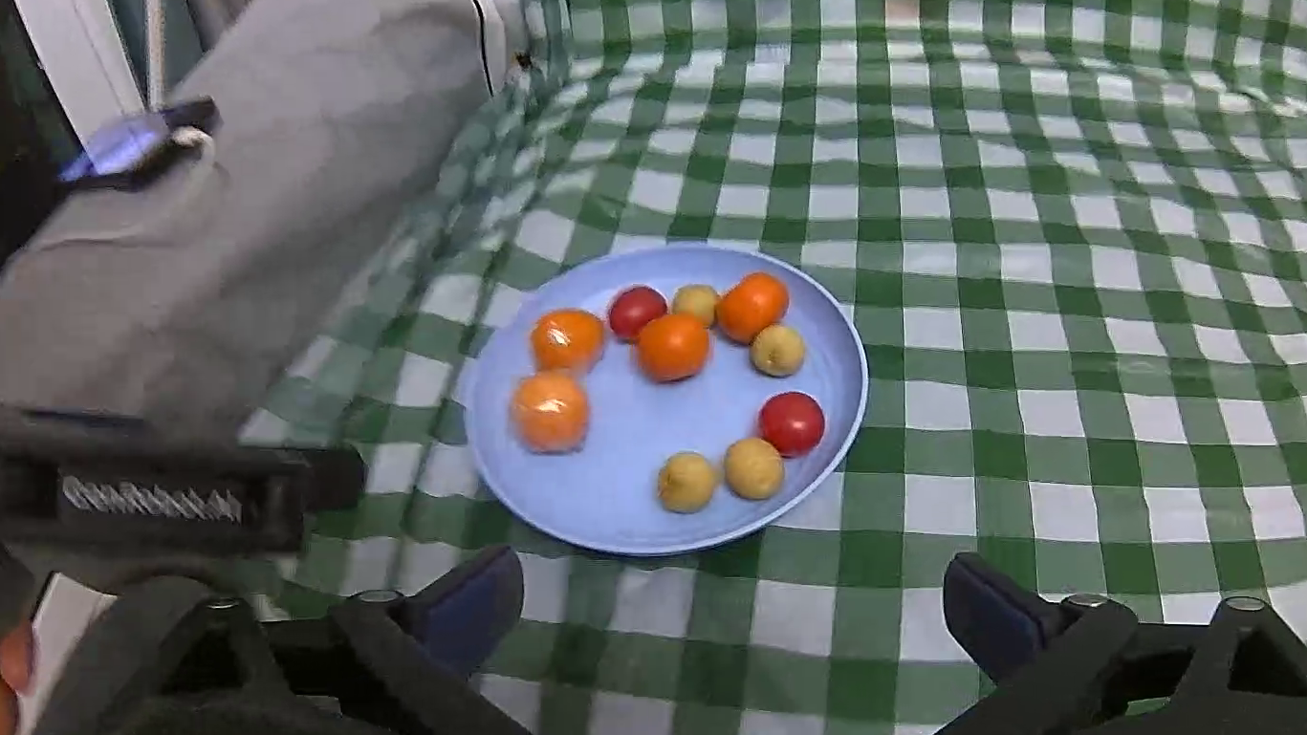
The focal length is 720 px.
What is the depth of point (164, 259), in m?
0.287
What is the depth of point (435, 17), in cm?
48.0
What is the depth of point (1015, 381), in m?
0.351
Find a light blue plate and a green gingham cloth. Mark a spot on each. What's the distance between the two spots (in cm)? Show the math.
Light blue plate: pixel (594, 497), depth ≈ 32.5 cm
Green gingham cloth: pixel (1103, 70), depth ≈ 53.2 cm
Gap in the image plane ≈ 51.6 cm
Depth gap = 53.2 - 32.5 = 20.7 cm
Distance = √(gap in the image plane² + depth gap²) = √(51.6² + 20.7²) = 55.6 cm
